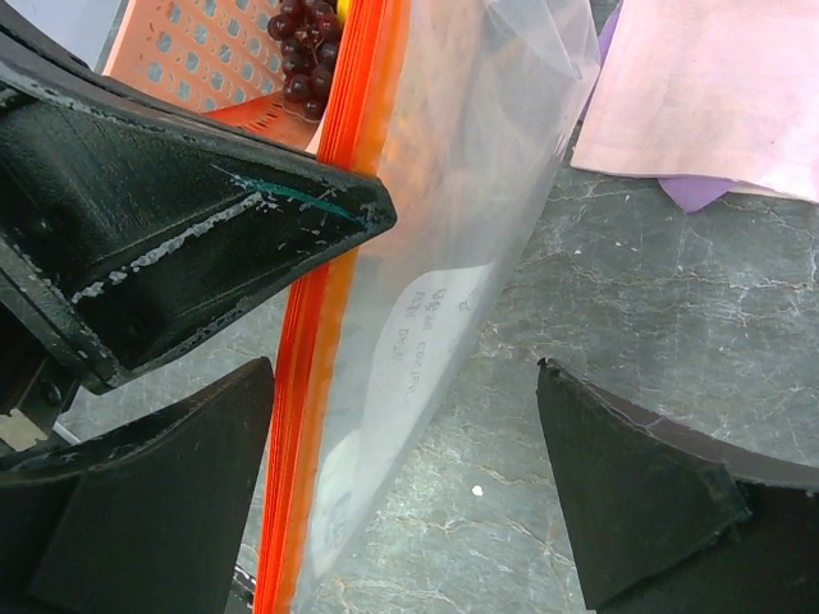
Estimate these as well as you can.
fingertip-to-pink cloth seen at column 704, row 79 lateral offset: Right by 19 cm.
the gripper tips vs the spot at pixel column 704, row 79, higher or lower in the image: Lower.
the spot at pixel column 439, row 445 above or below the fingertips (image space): Below.
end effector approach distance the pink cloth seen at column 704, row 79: 23 cm.
